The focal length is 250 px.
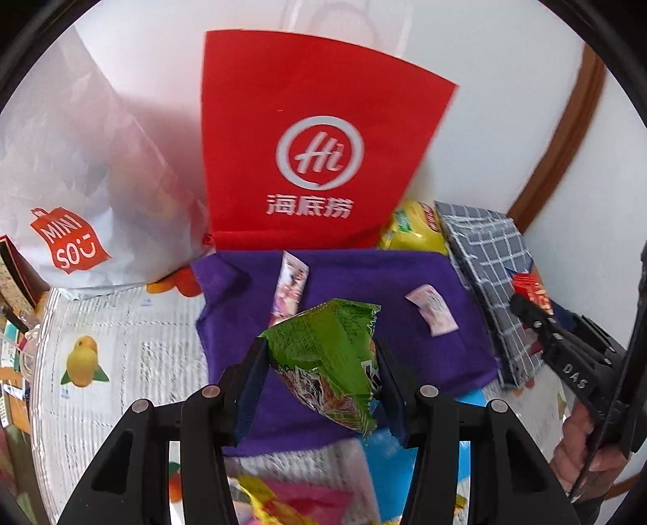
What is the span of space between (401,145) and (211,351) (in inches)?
10.77

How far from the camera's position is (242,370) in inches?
3.46

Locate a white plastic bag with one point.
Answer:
(77, 182)

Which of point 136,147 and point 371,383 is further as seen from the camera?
point 136,147

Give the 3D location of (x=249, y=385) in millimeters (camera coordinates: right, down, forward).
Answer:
(-26, 39, 84)

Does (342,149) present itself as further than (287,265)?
No

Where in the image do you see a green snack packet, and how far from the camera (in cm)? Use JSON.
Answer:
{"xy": [327, 355], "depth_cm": 9.7}

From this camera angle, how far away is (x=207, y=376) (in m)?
0.220

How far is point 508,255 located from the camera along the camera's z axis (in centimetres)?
39.7

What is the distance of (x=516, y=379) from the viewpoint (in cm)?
24.6

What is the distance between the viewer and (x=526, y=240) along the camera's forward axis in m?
0.496

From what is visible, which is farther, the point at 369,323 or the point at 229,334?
the point at 229,334

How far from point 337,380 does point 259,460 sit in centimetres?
17.1

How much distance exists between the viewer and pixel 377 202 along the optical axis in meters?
0.280

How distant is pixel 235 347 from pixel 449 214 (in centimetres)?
40.2

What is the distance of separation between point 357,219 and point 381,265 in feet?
0.256

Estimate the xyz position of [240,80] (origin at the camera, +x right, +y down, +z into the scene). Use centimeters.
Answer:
(-6.1, -15.7, 14.0)

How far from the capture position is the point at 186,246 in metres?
0.271

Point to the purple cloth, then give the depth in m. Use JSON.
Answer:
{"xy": [364, 283], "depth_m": 0.327}

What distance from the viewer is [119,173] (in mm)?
144

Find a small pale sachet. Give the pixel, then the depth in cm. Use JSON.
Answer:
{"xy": [432, 309], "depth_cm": 30.4}

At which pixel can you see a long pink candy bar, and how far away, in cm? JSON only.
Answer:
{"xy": [289, 289], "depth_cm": 26.9}
